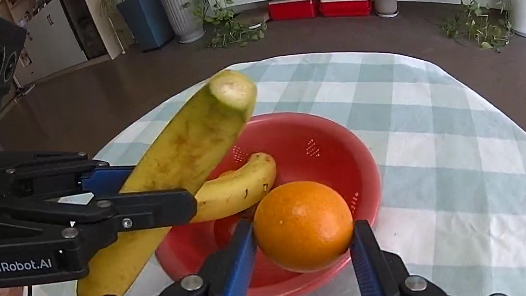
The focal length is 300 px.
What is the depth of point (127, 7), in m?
1.898
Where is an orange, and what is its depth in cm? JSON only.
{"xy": [302, 224], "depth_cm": 10.1}
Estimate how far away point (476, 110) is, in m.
0.325
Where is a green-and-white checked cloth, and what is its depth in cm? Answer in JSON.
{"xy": [478, 213], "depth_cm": 22.8}
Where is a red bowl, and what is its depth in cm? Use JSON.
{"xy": [307, 146], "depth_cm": 29.0}
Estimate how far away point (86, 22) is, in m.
2.204
